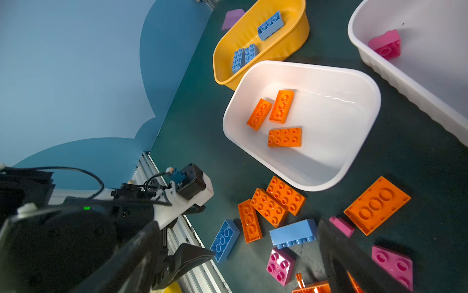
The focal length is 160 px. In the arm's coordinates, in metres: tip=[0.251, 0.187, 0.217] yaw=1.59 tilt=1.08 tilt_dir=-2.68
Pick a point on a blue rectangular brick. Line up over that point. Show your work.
Blue rectangular brick: at (299, 232)
Where the gripper would land: (323, 222)
Gap right in the image ≈ -0.027 m
Gap up in the image ≈ -0.010 m
Image right, in the arm's axes = (cos(yaw), sin(yaw)) = (cos(1.59), sin(1.59)) = (-0.019, 1.000)
Image up, in the arm's axes = (-sin(yaw), cos(yaw)) = (-1.000, -0.019)
Move = gap right × image right + gap up × image up = -0.027 × (-0.019, 1.000) + (-0.010) × (-1.000, -0.019) = (0.011, -0.027) m
Target = tip + move = (0.251, 0.187) + (0.011, -0.027) = (0.262, 0.160) m
Distance to move = √(0.011² + (-0.027)²) = 0.029 m
Lined up to begin with (within 0.02 m)? 0.029 ≥ 0.02, so no
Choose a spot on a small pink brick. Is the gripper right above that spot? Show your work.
Small pink brick: at (397, 264)
Where the gripper would land: (323, 222)
Gap right in the image ≈ 0.068 m
Gap up in the image ≈ -0.036 m
Image right, in the arm's axes = (cos(yaw), sin(yaw)) = (cos(1.59), sin(1.59)) = (-0.019, 1.000)
Image up, in the arm's axes = (-sin(yaw), cos(yaw)) = (-1.000, -0.019)
Move = gap right × image right + gap up × image up = 0.068 × (-0.019, 1.000) + (-0.036) × (-1.000, -0.019) = (0.035, 0.069) m
Target = tip + move = (0.251, 0.187) + (0.035, 0.069) = (0.286, 0.256) m
Distance to move = √(0.035² + 0.069²) = 0.077 m
Lined up (within 0.02 m)? 0.077 ≥ 0.02, so no
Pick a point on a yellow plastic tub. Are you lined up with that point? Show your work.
Yellow plastic tub: at (288, 39)
Where the gripper would land: (323, 222)
Gap right in the image ≈ 0.017 m, ignoring height (the point only appears left of the landing spot because of the viewpoint)
Gap up in the image ≈ 0.308 m
Image right, in the arm's axes = (cos(yaw), sin(yaw)) = (cos(1.59), sin(1.59)) = (-0.019, 1.000)
Image up, in the arm's axes = (-sin(yaw), cos(yaw)) = (-1.000, -0.019)
Move = gap right × image right + gap up × image up = 0.017 × (-0.019, 1.000) + 0.308 × (-1.000, -0.019) = (-0.308, 0.011) m
Target = tip + move = (0.251, 0.187) + (-0.308, 0.011) = (-0.057, 0.198) m
Distance to move = √((-0.308)² + 0.011²) = 0.308 m
Lined up (within 0.02 m)? 0.308 ≥ 0.02, so no
